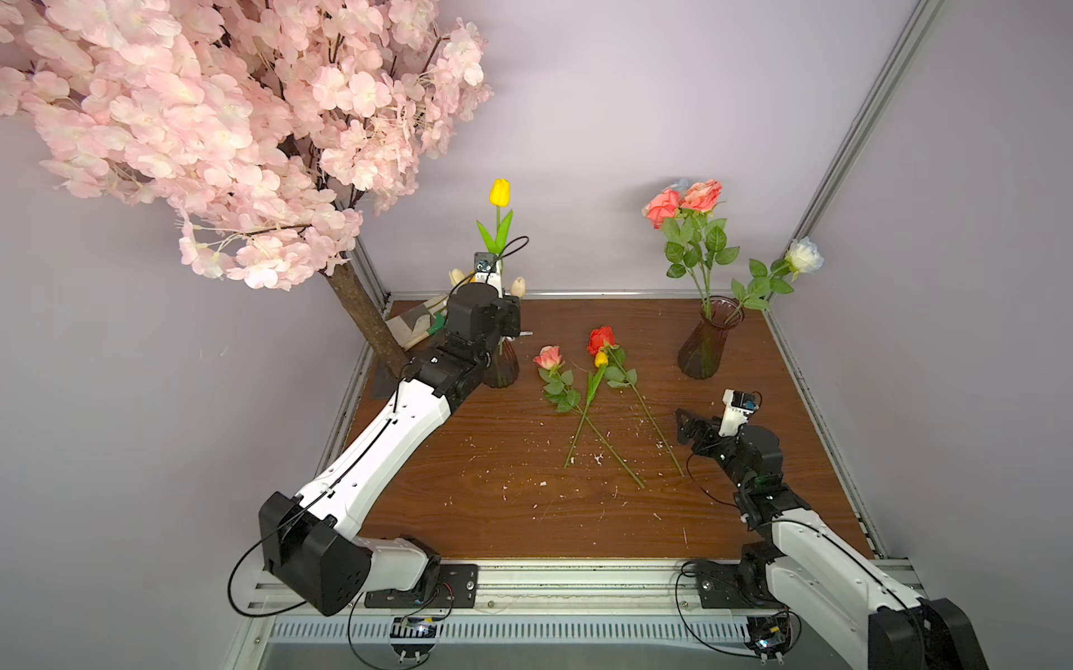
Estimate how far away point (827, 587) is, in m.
0.513
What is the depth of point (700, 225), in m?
0.824
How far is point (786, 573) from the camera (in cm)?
60.7
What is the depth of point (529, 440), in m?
0.939
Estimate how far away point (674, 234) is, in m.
0.820
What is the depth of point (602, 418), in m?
0.962
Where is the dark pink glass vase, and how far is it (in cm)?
(700, 355), 101.7 cm
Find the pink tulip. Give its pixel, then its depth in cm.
(583, 414), 96.9 cm
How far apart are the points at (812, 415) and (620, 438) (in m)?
0.509
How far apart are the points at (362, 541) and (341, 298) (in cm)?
48.3
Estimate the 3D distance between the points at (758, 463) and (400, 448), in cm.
53.7
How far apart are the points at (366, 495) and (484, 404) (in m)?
0.562
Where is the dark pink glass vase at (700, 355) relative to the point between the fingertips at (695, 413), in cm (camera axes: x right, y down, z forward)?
6.7, -11.4, 15.2
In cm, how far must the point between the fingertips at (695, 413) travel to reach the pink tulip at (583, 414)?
25.4
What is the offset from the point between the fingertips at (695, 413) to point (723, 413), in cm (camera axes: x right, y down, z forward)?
1.9, -2.0, -9.8
